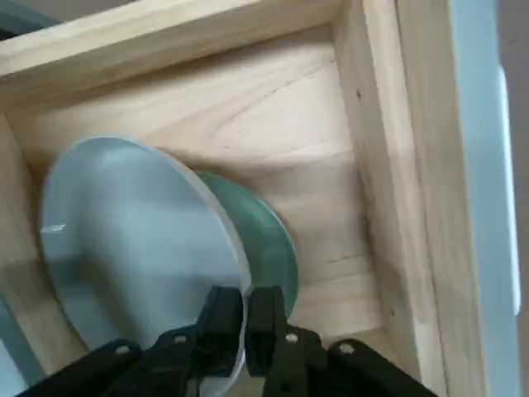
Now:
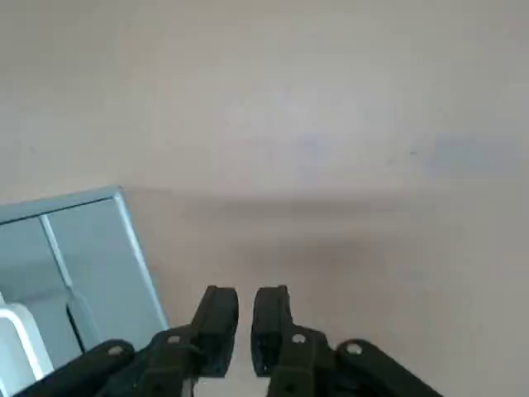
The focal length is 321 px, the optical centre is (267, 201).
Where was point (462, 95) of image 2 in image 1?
out of view
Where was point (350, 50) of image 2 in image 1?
out of view
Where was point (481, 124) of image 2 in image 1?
out of view
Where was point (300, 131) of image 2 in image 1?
out of view
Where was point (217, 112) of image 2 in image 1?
out of view
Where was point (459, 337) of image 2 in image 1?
out of view
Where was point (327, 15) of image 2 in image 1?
out of view
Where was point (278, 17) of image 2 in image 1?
out of view
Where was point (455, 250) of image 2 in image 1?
out of view
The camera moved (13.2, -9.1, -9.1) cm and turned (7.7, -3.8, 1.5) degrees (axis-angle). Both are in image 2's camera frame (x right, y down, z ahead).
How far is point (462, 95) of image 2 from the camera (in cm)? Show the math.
In image 1: out of view, so can't triangulate
Depth by eye ≈ 45.5 cm
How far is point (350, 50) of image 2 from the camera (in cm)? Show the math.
In image 1: out of view, so can't triangulate
Depth by eye ≈ 46.2 cm
